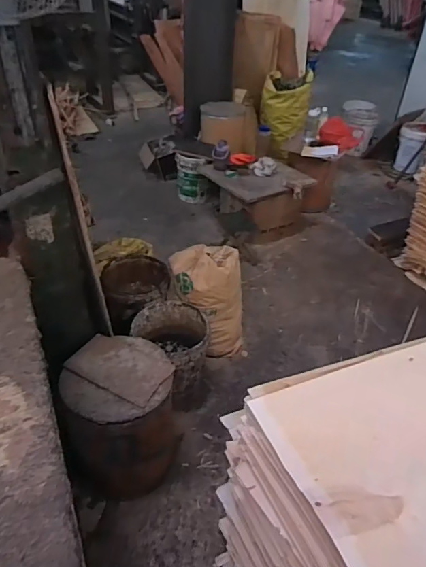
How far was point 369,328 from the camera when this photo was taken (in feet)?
7.33

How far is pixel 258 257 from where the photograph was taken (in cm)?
277.4

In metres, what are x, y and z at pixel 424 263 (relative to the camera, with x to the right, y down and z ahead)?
(1.234, -0.117, 2.491)

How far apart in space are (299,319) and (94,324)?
3.735ft

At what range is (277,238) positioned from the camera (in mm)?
2896

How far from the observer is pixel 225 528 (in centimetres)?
130.7

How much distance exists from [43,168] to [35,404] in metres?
0.62

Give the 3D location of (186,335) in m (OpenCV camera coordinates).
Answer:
(-0.115, 0.223, 1.829)

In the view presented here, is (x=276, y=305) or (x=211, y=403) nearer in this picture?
(x=211, y=403)

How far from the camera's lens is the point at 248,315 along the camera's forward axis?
7.386 feet

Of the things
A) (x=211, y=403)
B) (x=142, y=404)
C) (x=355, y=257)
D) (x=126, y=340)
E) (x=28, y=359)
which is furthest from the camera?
(x=355, y=257)

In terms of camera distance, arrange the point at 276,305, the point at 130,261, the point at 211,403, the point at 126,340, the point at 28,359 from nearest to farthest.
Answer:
1. the point at 28,359
2. the point at 126,340
3. the point at 211,403
4. the point at 130,261
5. the point at 276,305

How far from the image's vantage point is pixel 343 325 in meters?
2.23

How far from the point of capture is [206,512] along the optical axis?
4.834 feet

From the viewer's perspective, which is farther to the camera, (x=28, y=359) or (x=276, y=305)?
(x=276, y=305)

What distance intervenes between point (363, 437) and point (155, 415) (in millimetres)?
682

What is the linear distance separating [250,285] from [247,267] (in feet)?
0.44

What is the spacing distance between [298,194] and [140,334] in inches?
59.60

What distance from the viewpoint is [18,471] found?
29.65 inches

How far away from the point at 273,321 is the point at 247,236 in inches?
27.72

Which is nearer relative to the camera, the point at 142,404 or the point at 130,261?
the point at 142,404

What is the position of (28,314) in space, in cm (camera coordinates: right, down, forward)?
(-45.7, 7.7, 106.2)

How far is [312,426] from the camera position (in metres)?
0.83
